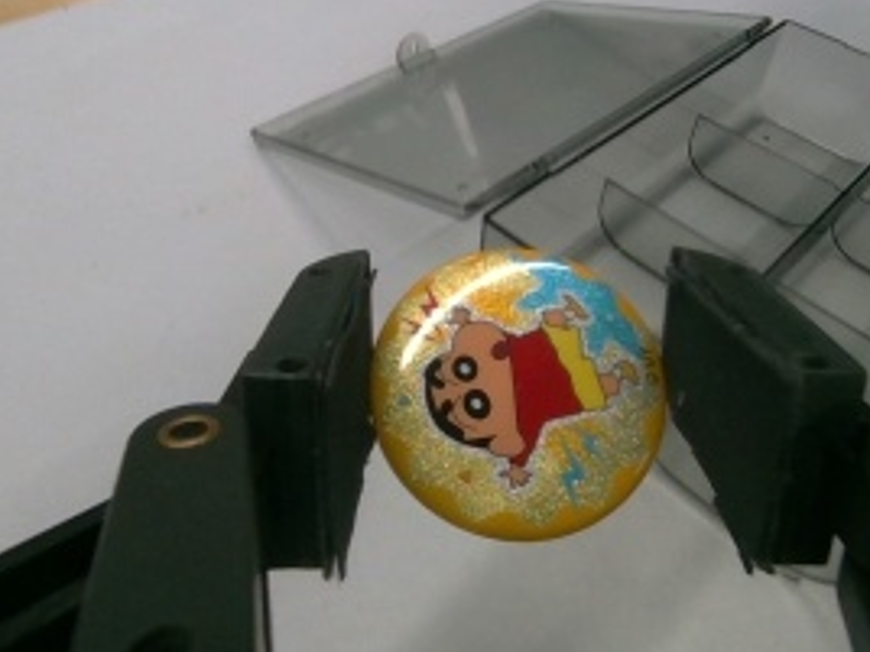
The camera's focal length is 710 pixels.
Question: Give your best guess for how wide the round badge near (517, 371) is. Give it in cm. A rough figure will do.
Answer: Somewhere near 4 cm.

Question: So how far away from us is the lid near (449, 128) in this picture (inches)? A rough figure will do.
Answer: That's 12 in.

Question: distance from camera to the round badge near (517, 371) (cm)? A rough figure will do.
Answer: About 9 cm from the camera.

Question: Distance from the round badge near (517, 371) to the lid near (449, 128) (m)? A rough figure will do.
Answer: They're about 0.22 m apart.

